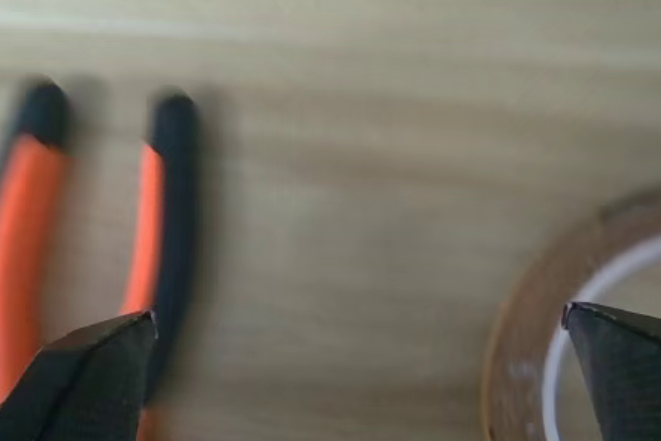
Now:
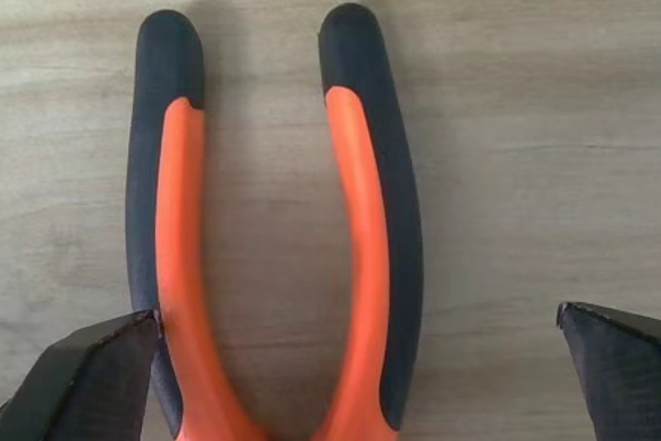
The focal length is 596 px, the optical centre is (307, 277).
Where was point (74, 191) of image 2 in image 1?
out of view
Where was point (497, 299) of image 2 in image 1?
[264, 327]
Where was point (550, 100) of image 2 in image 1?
[331, 179]
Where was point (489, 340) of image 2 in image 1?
[254, 359]
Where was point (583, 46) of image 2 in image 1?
[362, 143]
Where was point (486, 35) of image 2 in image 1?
[290, 125]
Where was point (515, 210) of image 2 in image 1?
[289, 259]
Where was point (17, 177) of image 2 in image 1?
out of view
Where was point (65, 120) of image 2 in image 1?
out of view
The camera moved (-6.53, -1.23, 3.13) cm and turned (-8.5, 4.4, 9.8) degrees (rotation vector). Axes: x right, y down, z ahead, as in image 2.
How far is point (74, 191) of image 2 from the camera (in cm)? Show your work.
In image 1: out of view, so can't triangulate
Depth by eye ≈ 12.5 cm
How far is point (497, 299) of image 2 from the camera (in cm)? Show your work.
In image 1: (264, 327)
Lens distortion: small
Without the rotation = (264, 327) rotated by (8.5, -4.4, -9.8) degrees = (220, 249)
Parallax in x = 220 - 497 = -277 px
Pixels from centre = 220 - 307 = -87 px
Depth = (focal length × move right - pixels from centre × move ahead) / parallax = (596 × (-6.53) - (-87) × 3.13) / (-277) = (-3891.88 - (-272.31)) / (-277) = -3619.57 / (-277) = 13.1 cm
